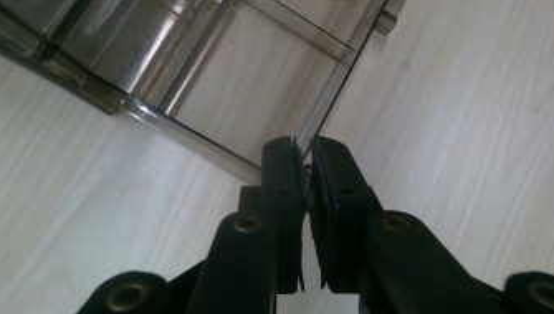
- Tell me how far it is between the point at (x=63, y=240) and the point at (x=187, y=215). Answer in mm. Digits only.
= 56
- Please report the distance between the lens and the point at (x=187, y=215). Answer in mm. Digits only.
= 170
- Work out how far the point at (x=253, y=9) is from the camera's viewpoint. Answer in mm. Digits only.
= 180
